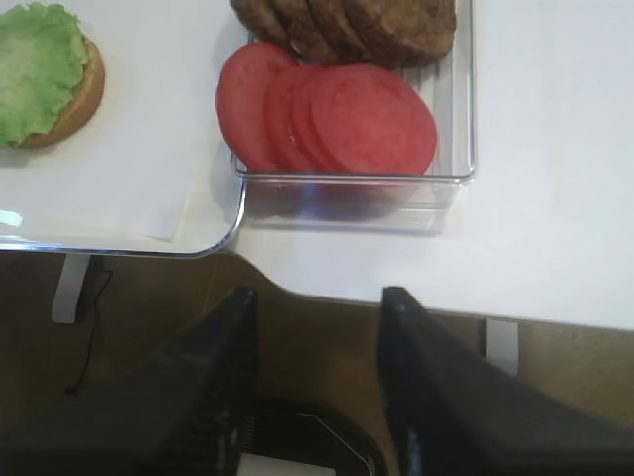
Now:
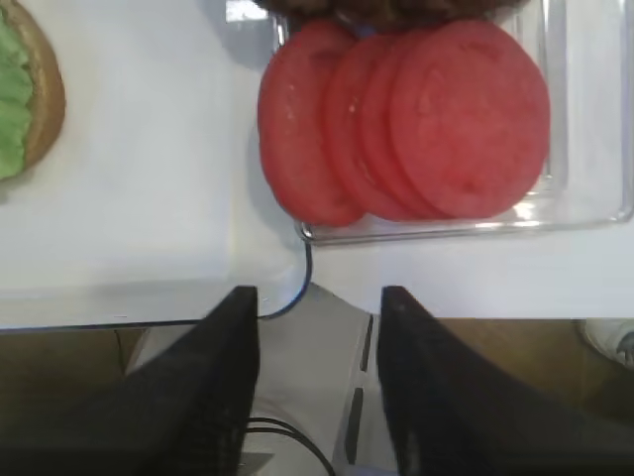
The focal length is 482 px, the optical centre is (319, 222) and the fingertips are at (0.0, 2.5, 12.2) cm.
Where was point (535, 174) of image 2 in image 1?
[421, 170]
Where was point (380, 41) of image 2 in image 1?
[318, 68]
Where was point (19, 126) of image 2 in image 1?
[61, 101]
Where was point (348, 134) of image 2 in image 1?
[282, 106]
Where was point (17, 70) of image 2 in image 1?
[76, 68]
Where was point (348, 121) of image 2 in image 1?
[283, 100]
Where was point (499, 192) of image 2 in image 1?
[393, 170]
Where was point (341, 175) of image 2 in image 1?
[272, 131]
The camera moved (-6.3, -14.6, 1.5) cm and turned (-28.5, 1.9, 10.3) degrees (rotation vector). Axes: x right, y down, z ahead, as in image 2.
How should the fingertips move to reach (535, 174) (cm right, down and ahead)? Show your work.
In image 1: (421, 170)
Lens distortion: small
With the camera's turn undone = (421, 170) rotated by (28.5, -1.9, -10.3) degrees = (386, -130)
Disparity in y = -130 - 174 = -304 px
Pixels from centre = -130 - 222 = -352 px
Depth = (focal length * move down - pixels from centre * move ahead) / disparity = (482 * (-14.6) - (-352) * 1.5) / (-304) = (-7037.2 - (-528)) / (-304) = -6509.2 / (-304) = 21.4 cm
Right of the camera = (x - centre x) * depth / focal length = (535 - 319) * 21.4 / 482 = 9.6 cm
Down from the camera = (y - centre y) * depth / focal length = (174 - 222) * 21.4 / 482 = -2.1 cm
From the fingertips = (right, down, depth) - fingertips = (9.6, -2.1, 21.4) - (0.0, 2.5, 12.2) = (9.6, -4.6, 9.2) cm
If I closed now, would that point be between the fingertips? no
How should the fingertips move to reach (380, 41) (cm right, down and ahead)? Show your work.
In image 1: (318, 68)
Lens distortion: small
With the camera's turn undone = (318, 68) rotated by (28.5, -1.9, -10.3) degrees = (233, -274)
Disparity in y = -274 - 41 = -315 px
Pixels from centre = -274 - 222 = -496 px
Depth = (focal length * move down - pixels from centre * move ahead) / disparity = (482 * (-14.6) - (-496) * 1.5) / (-315) = (-7037.2 - (-744)) / (-315) = -6293.2 / (-315) = 20.0 cm
Right of the camera = (x - centre x) * depth / focal length = (380 - 319) * 20.0 / 482 = 2.5 cm
Down from the camera = (y - centre y) * depth / focal length = (41 - 222) * 20.0 / 482 = -7.5 cm
From the fingertips = (right, down, depth) - fingertips = (2.5, -7.5, 20.0) - (0.0, 2.5, 12.2) = (2.5, -10.0, 7.8) cm
If I closed now, would that point be between the fingertips? no
